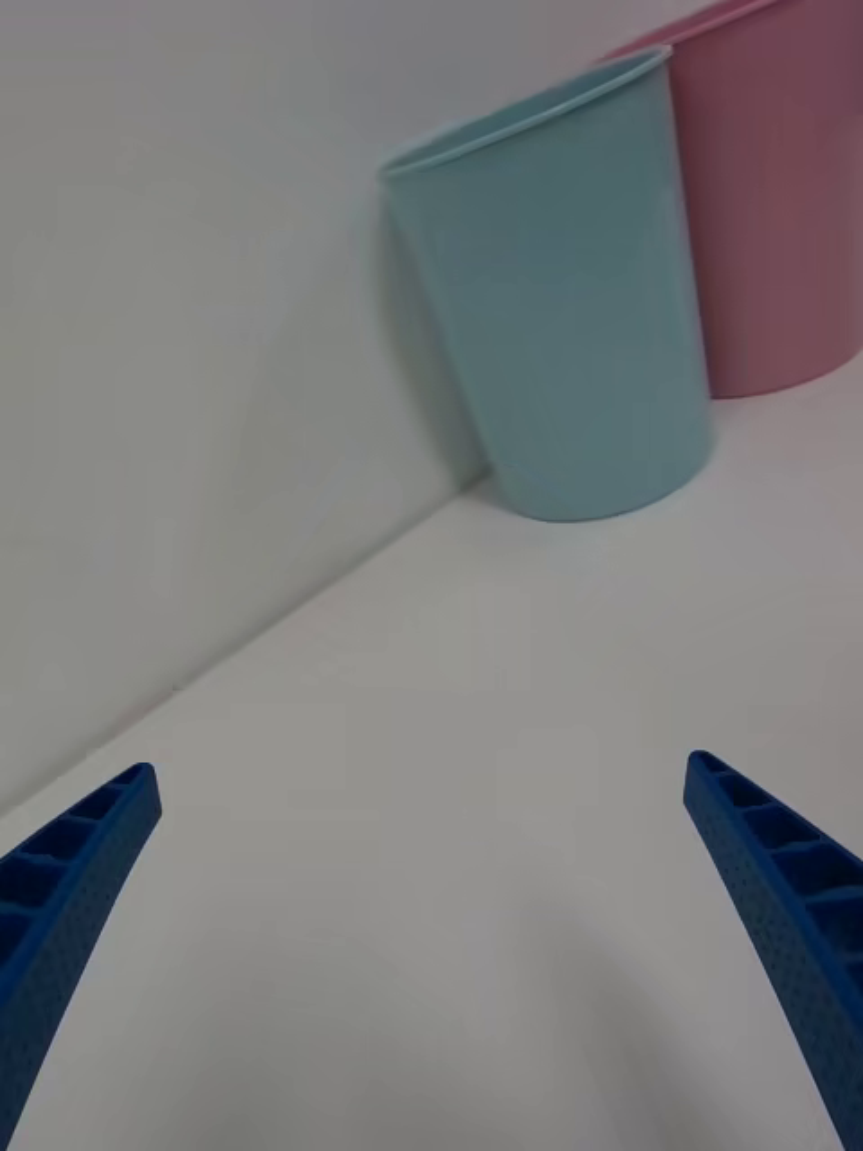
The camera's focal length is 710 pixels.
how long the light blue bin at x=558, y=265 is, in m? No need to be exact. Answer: Somewhere around 0.26 meters.
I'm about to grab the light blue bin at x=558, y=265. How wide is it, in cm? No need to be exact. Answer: 14 centimeters wide.
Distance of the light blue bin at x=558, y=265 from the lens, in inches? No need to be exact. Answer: 14 inches.
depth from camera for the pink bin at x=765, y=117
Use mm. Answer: Depth: 392 millimeters.
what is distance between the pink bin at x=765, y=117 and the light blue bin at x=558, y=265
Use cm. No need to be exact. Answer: Somewhere around 16 centimeters.
